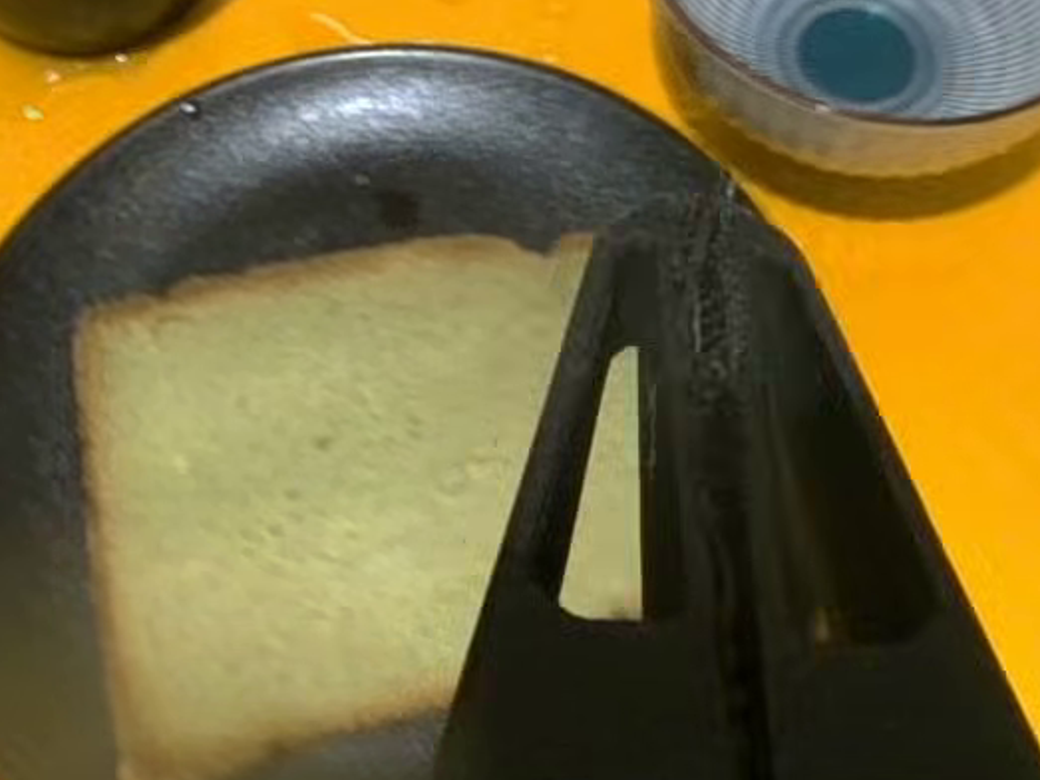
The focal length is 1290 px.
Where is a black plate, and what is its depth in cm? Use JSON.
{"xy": [4, 524], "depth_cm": 26.5}
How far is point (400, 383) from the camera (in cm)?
26.7
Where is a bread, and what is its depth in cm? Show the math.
Pixel: (283, 486)
Opposite edges: (322, 257), (380, 727)
Apparent size = √((380 − 322)² + (727 − 257)²) = 474 px
True size ≈ 9.9 cm
Distance from the camera = focal length × true size ÷ apparent size = 1290 × 9.9 ÷ 474 = 26.9 cm
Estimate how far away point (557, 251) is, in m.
0.284
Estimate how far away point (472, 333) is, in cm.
27.3
